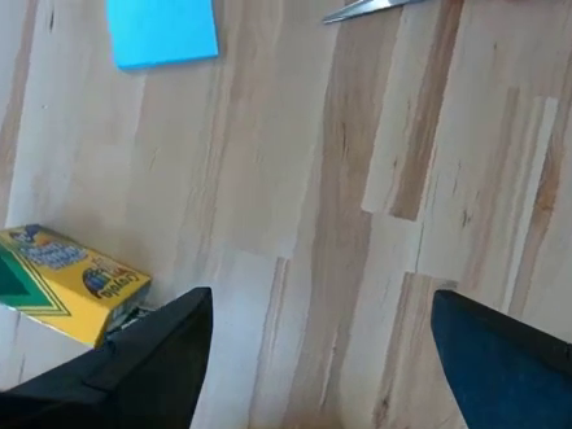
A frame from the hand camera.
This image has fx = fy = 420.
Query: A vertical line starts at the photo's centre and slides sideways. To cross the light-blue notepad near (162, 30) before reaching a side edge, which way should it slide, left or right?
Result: Left.
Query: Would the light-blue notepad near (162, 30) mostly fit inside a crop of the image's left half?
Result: Yes.
